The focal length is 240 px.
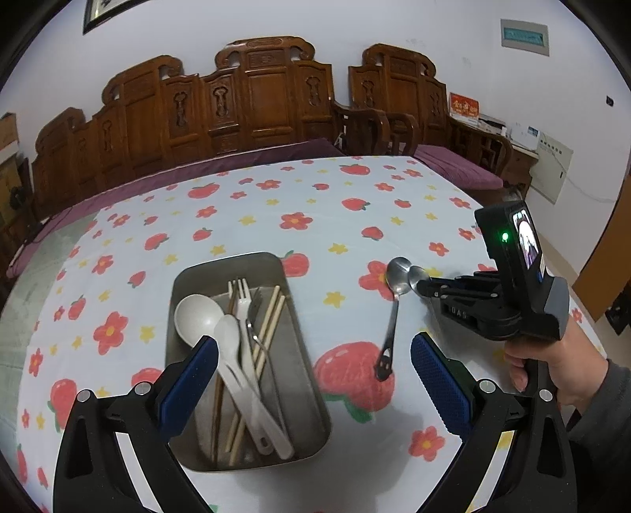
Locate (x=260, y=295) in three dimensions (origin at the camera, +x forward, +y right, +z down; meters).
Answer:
(0.283, -0.064, 0.032)

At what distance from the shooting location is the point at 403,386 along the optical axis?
0.205m

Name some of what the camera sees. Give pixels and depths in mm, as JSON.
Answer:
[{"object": "white fork", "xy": [241, 300], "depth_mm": 268}, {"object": "small steel spoon", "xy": [415, 274], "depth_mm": 281}, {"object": "steel tray", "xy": [236, 262], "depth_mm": 261}]

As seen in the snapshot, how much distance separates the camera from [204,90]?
902 millimetres

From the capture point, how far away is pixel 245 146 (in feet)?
3.622

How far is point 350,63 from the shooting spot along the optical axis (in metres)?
1.002

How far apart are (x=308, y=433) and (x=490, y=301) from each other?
19.0 centimetres

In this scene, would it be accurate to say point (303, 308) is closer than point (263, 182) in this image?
Yes

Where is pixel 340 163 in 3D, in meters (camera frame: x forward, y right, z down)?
(0.618, 0.070, -0.286)

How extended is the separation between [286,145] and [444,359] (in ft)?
4.091

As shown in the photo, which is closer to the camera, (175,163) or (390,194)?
(390,194)

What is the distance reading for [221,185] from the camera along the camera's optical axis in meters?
0.531

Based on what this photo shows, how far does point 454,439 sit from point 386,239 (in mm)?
297

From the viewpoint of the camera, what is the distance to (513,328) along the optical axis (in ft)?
0.443

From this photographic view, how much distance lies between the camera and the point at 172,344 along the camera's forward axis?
0.188 m

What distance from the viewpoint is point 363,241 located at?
36.5 centimetres

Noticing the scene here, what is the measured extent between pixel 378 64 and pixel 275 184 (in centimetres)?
121.5

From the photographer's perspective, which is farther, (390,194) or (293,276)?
(390,194)
